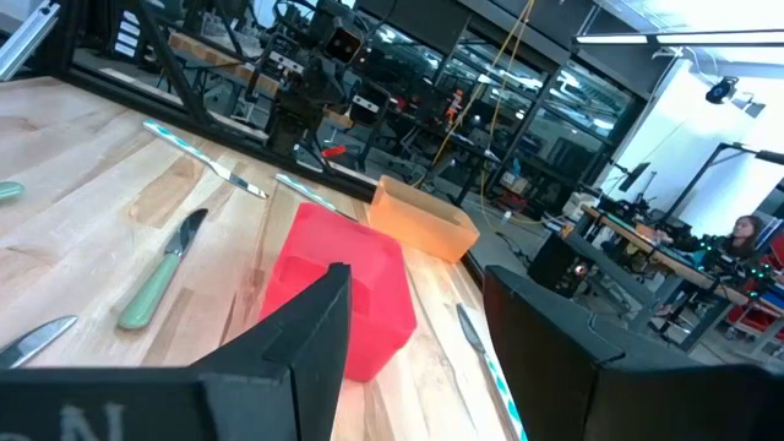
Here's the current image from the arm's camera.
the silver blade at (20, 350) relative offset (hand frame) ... 22.5 cm to the left, then 9.8 cm down, then 9.1 cm forward
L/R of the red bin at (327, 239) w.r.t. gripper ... left
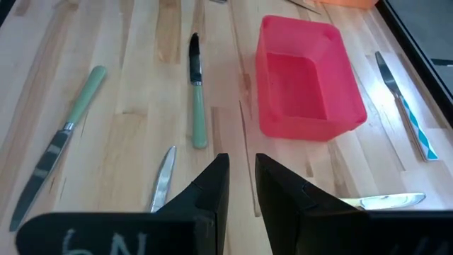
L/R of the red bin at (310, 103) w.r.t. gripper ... right
